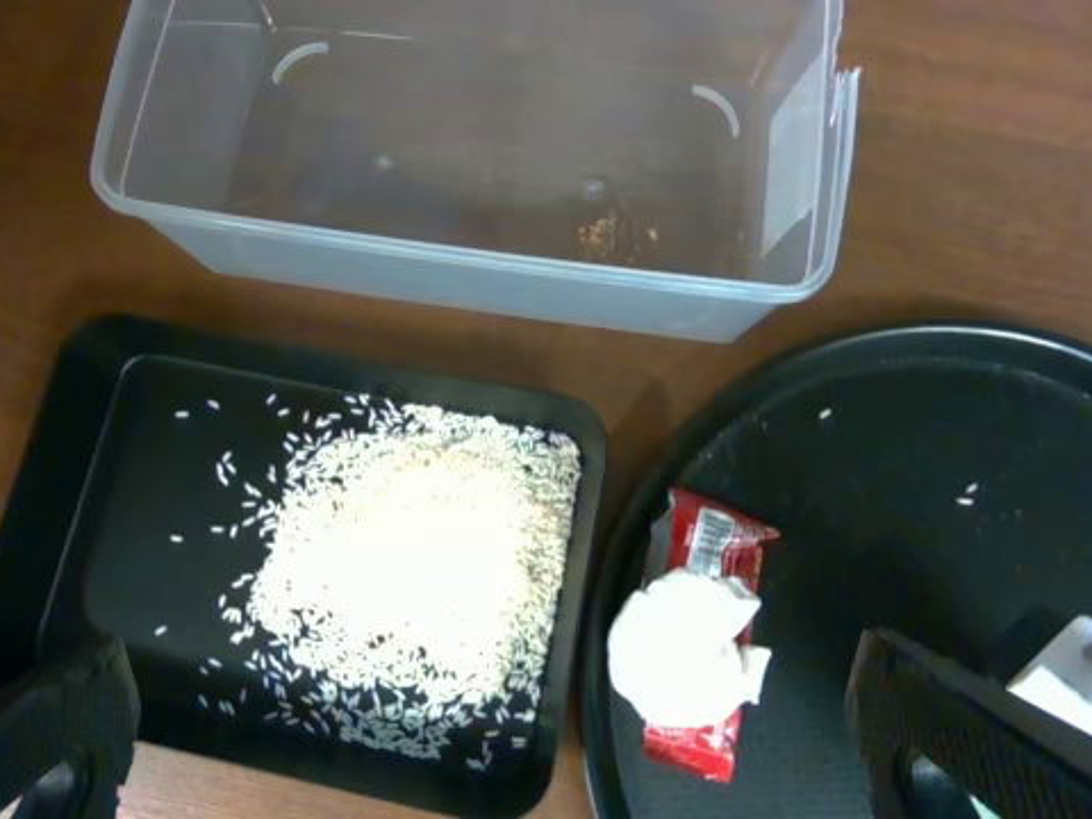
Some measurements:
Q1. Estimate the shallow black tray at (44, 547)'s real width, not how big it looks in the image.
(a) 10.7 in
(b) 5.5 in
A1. (a) 10.7 in

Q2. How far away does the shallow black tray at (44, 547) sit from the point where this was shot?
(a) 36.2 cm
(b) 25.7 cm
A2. (a) 36.2 cm

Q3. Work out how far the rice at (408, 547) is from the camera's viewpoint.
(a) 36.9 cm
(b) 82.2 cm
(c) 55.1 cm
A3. (a) 36.9 cm

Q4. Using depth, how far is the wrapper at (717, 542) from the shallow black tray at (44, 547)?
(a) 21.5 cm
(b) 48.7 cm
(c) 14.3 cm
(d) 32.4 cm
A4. (d) 32.4 cm

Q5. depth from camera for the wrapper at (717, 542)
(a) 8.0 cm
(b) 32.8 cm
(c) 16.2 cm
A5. (b) 32.8 cm

